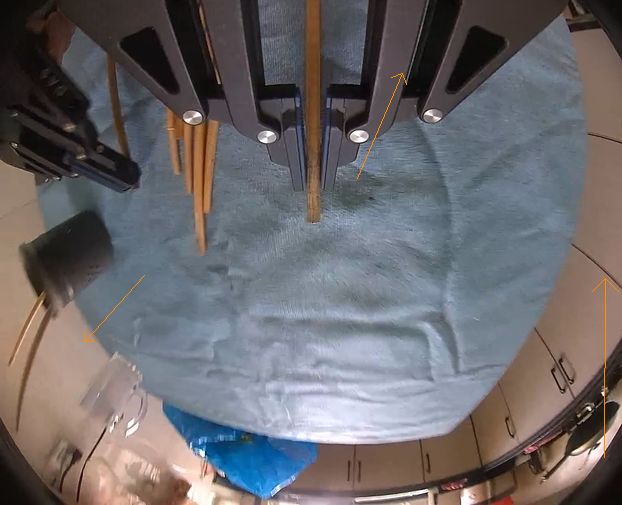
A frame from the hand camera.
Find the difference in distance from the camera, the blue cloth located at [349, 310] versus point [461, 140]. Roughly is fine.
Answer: The gap is 6 cm.
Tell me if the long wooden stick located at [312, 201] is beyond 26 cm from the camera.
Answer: nope
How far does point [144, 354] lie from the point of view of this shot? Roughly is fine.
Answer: Maybe 28 cm.
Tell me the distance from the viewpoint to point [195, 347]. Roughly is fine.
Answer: It's 23 cm away.
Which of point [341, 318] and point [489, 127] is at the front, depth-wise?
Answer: Looks like point [489, 127].
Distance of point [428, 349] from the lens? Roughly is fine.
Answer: Around 19 cm.
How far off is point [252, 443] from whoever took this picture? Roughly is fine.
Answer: Approximately 50 cm.
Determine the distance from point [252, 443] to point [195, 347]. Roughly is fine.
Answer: Estimated: 54 cm.
